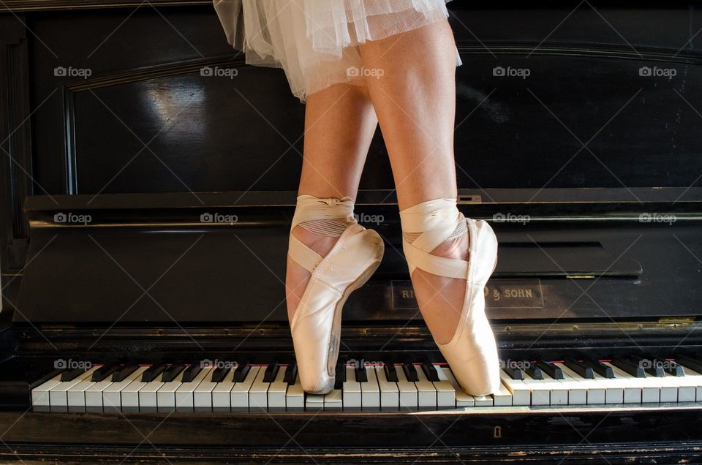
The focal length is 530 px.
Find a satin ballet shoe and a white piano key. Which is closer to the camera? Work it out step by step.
Satin ballet shoe: pixel (476, 275), depth ≈ 62.0 cm
White piano key: pixel (63, 388), depth ≈ 69.4 cm
Compare the depths: 62.0 < 69.4
Answer: satin ballet shoe
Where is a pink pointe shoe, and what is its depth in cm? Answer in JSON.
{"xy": [327, 289], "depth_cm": 68.1}
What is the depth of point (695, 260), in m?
0.862
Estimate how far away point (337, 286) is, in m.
0.690
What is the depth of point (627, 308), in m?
0.821
